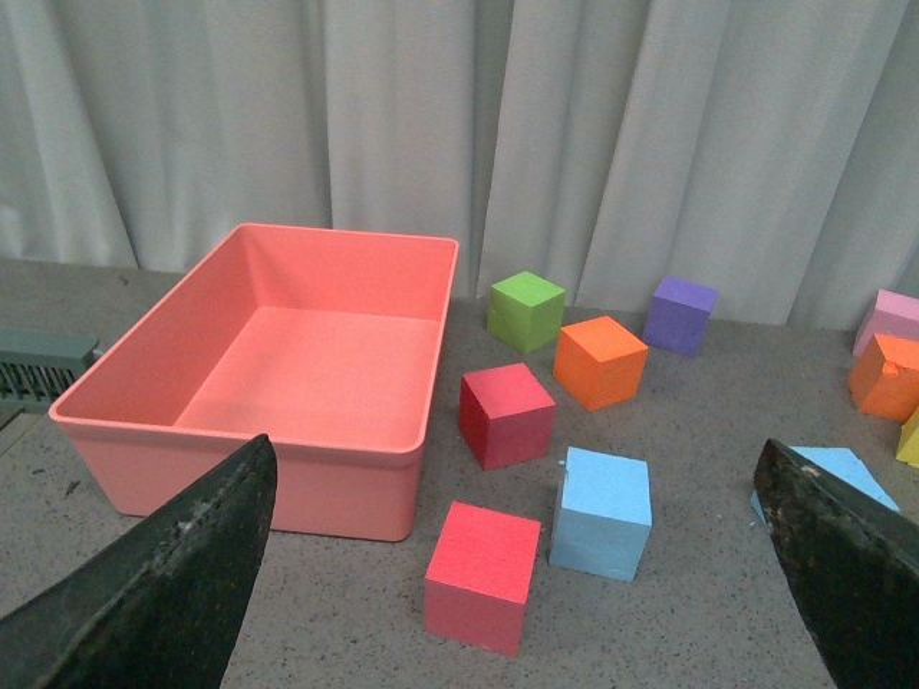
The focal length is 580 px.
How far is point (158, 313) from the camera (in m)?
0.48
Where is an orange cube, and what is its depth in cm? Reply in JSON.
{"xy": [600, 359], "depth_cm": 52.9}
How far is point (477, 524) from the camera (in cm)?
36.6
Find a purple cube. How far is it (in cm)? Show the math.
Location: (684, 302)
Endpoints: (669, 349), (689, 282)
Span in pixels = √((689 - 669)² + (349 - 282)²) = 70 px
True span ≈ 8.2 cm
Distance = focal length × true span / span in pixels = 580 × 8.2 / 70 = 67.9 cm
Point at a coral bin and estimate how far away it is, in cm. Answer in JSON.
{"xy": [302, 336], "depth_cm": 63.9}
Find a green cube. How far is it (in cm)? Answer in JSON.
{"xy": [527, 302], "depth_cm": 61.8}
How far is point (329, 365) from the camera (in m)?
0.60
